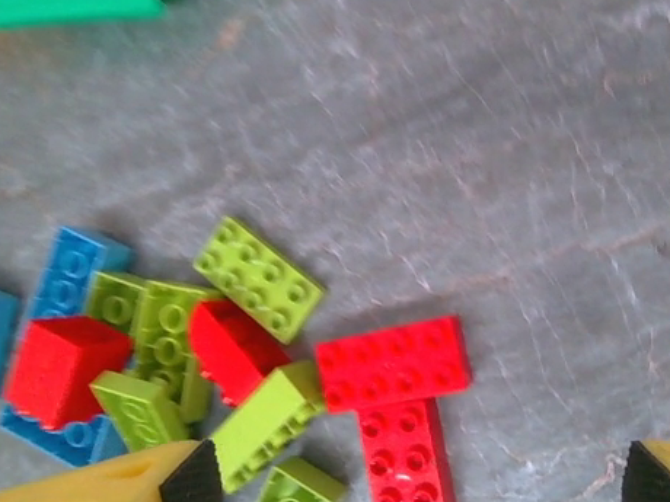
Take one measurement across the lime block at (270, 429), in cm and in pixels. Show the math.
Real span: about 2.6 cm
Edges: (245, 402), (286, 445)
Apparent span = sqrt((286 - 245)^2 + (445 - 402)^2) = 59 px
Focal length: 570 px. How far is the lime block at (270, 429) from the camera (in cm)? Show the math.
Distance from the camera = focal length * real span / apparent span = 570 * 2.6 / 59 = 25.1 cm
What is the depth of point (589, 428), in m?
0.24
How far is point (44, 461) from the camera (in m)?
0.31
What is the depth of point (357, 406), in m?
0.24
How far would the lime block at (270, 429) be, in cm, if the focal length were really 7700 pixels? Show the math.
Distance from the camera = focal length * real span / apparent span = 7700 * 2.6 / 59 = 339.3 cm
